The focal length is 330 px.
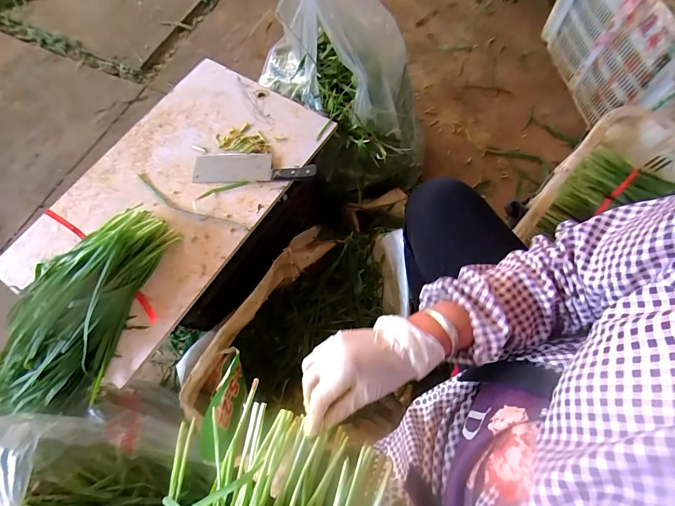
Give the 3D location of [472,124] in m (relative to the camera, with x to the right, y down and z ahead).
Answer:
(0.494, -0.471, 1.196)

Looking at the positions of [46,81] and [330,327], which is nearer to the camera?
[330,327]

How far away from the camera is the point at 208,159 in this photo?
738mm

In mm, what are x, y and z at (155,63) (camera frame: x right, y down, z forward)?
(-778, -810, 1392)

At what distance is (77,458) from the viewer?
1.768ft

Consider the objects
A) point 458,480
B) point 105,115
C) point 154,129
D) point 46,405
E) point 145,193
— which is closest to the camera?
point 458,480

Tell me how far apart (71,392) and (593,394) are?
0.73 meters

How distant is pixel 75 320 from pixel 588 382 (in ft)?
2.38

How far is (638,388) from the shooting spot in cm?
20.5

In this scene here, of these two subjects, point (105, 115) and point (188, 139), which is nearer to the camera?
point (188, 139)

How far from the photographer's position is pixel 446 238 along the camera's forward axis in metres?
0.54

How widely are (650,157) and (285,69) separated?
2.988 feet

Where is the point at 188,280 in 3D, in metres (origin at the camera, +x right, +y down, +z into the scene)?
(-0.290, 0.054, 0.632)

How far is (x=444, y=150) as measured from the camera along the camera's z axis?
113.2cm

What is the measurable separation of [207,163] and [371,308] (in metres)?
0.53

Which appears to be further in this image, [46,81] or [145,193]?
[46,81]

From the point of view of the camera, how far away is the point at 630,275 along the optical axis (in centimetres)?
27.2

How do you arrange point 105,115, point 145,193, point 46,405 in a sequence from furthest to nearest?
point 105,115 → point 145,193 → point 46,405

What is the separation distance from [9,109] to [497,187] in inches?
76.67

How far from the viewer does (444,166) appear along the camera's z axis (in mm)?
1125

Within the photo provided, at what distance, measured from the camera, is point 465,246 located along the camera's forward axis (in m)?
0.54

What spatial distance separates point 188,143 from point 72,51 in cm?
130.5

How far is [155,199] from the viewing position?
0.71m
